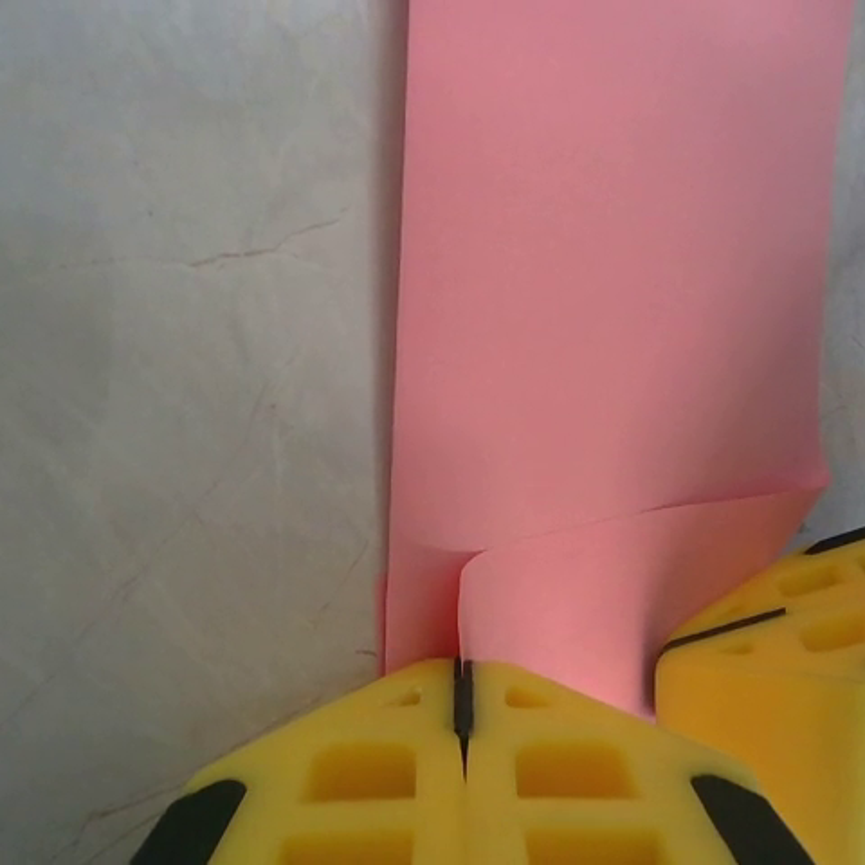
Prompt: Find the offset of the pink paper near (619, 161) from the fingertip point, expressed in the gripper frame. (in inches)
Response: right by 0.9 inches, then up by 2.5 inches, then forward by 1.6 inches

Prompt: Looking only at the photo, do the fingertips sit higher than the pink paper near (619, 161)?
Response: no

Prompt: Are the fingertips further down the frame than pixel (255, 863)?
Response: no

